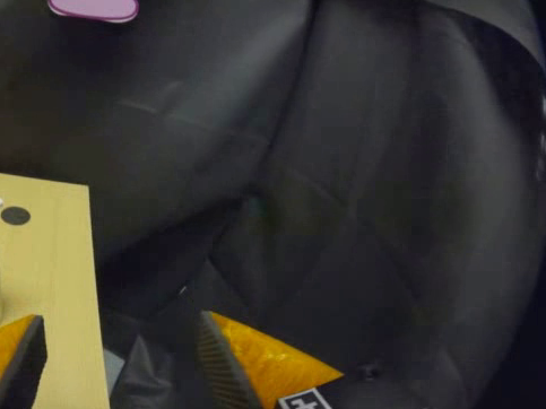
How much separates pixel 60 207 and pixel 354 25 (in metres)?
0.755

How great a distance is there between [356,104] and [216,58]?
0.310 metres

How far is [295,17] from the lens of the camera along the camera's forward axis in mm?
761

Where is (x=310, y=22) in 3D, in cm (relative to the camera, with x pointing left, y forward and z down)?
(-12.6, 77.8, -46.4)

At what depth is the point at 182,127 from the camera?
766mm

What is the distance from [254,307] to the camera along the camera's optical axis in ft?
2.913

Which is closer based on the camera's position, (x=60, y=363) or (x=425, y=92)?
(x=60, y=363)

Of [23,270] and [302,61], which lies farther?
[302,61]

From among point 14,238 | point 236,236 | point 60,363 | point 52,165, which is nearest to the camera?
point 60,363

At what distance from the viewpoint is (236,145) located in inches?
34.70

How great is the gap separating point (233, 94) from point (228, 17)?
0.624ft

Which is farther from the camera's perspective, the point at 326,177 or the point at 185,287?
the point at 185,287

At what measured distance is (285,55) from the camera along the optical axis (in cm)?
79.7

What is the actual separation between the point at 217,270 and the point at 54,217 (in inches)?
19.54

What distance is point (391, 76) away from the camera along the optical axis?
2.185 ft

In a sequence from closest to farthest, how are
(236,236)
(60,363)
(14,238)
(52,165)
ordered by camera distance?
(60,363) < (14,238) < (52,165) < (236,236)

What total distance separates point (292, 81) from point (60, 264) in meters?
0.674

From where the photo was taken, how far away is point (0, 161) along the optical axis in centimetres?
61.1

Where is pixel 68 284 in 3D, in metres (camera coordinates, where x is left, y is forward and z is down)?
(0.308, 0.504, 0.147)

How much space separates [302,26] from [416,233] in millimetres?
550

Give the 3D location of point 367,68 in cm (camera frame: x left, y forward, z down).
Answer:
(-21.6, 70.1, -29.6)

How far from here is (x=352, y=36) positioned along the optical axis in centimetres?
71.8

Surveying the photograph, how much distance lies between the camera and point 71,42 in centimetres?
55.1
